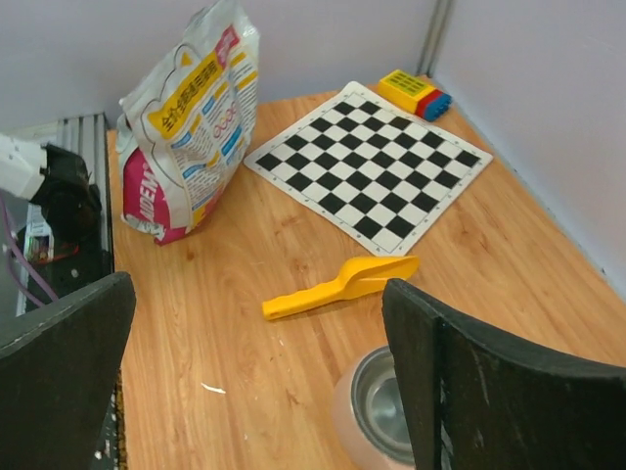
gripper tip distance to the bag @ column 187, row 121 ... 16.8 inches
